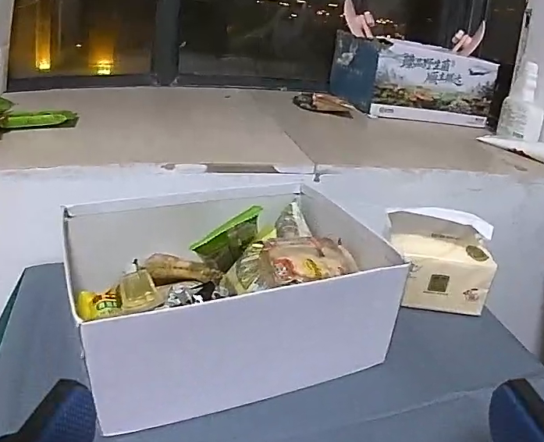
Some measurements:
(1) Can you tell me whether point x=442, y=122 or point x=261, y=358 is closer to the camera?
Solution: Point x=261, y=358.
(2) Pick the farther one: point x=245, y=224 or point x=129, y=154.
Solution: Point x=129, y=154.
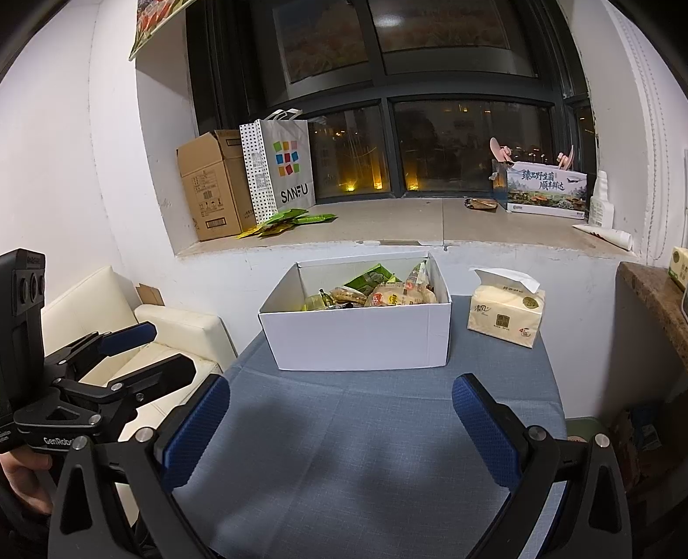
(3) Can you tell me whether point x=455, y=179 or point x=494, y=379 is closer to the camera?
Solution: Point x=494, y=379.
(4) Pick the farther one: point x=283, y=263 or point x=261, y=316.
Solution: Point x=283, y=263.
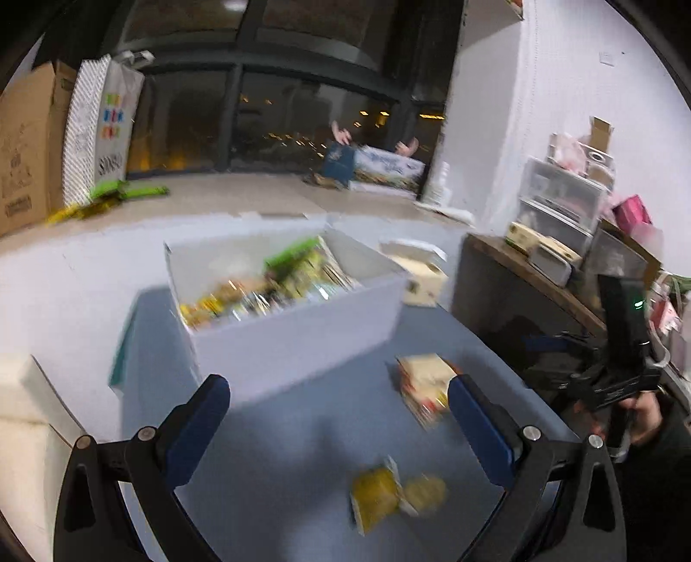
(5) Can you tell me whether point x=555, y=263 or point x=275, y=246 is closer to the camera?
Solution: Point x=275, y=246.
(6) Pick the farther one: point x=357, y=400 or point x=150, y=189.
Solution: Point x=150, y=189.
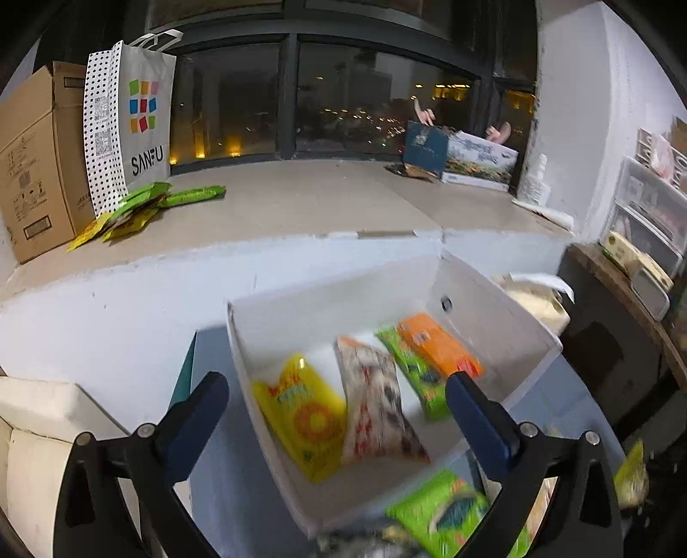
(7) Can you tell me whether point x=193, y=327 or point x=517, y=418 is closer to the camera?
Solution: Point x=517, y=418.
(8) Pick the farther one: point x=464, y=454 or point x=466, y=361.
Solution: Point x=466, y=361.
